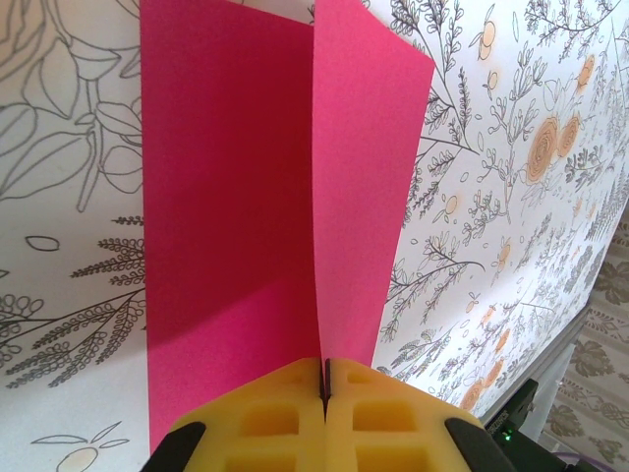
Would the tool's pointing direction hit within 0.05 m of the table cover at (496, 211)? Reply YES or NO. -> NO
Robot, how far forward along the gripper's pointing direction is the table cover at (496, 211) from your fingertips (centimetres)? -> 12.8 cm.
